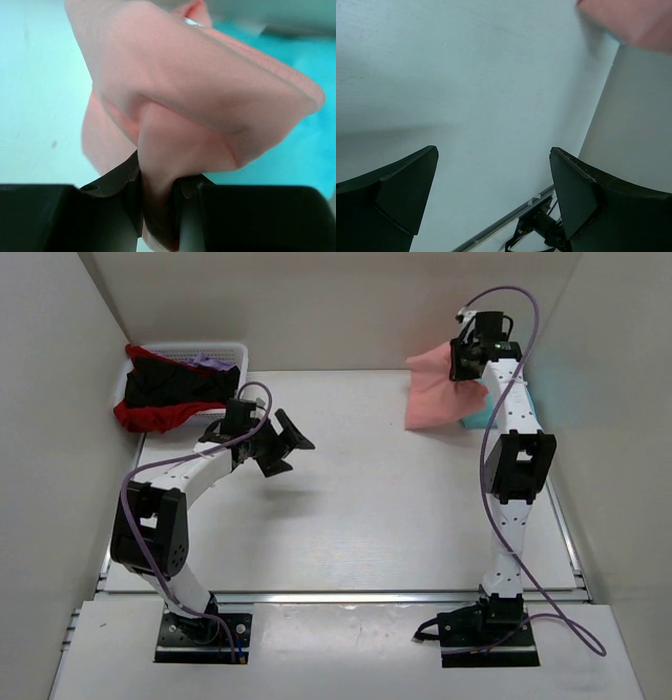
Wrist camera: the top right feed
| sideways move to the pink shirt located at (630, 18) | 235 millimeters to the right. |
